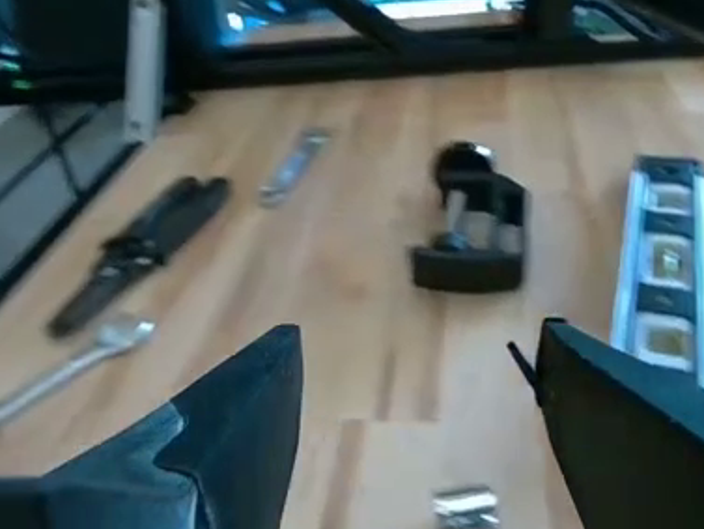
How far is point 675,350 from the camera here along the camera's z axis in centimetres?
25.9

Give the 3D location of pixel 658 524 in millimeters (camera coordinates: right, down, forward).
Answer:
(35, 30, 69)

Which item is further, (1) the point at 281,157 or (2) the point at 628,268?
(1) the point at 281,157

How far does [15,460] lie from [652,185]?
1.214ft

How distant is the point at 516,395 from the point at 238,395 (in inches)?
8.57

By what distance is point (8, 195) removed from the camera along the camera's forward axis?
2115 millimetres

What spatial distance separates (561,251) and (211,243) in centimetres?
22.0

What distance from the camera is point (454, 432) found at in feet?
0.86

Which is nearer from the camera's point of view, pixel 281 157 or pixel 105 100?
pixel 281 157

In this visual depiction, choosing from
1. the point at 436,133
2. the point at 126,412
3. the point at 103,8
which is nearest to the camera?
the point at 126,412

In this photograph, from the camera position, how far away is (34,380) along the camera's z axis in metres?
0.32

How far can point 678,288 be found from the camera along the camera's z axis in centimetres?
28.7

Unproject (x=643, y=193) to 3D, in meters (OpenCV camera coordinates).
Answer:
(0.172, -0.042, 0.350)

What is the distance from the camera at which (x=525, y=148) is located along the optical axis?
43.9 cm

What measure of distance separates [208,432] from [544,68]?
1.811 feet

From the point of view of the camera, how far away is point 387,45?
565mm

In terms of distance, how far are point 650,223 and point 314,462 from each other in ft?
0.72

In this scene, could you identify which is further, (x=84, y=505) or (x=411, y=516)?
(x=411, y=516)

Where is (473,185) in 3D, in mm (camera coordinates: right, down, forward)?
(73, -47, 358)

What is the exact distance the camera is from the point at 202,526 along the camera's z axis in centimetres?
6.1

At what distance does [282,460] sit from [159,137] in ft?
1.65

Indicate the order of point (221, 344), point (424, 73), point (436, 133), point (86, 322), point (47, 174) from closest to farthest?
1. point (221, 344)
2. point (86, 322)
3. point (436, 133)
4. point (424, 73)
5. point (47, 174)

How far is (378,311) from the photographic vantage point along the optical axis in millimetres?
327
